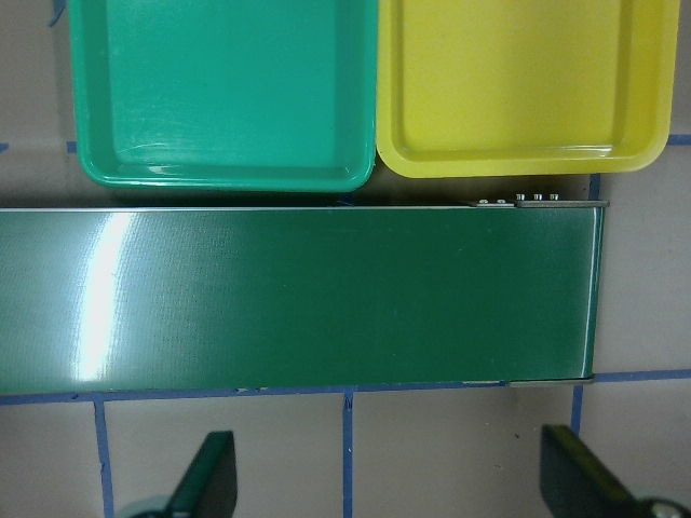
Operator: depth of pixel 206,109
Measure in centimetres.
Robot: Around 43.9 centimeters
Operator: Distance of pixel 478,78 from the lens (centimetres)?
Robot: Around 45.0 centimeters
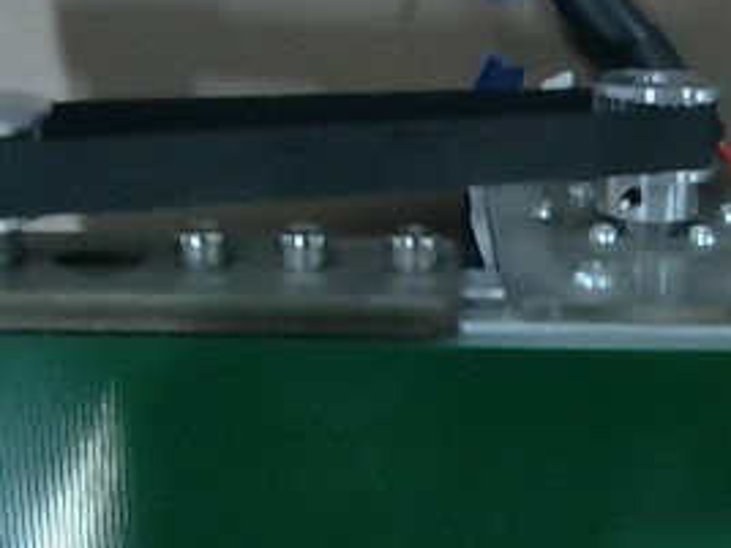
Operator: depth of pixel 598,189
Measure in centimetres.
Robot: Around 19.1 centimeters
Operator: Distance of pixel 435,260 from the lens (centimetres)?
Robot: Around 17.5 centimeters
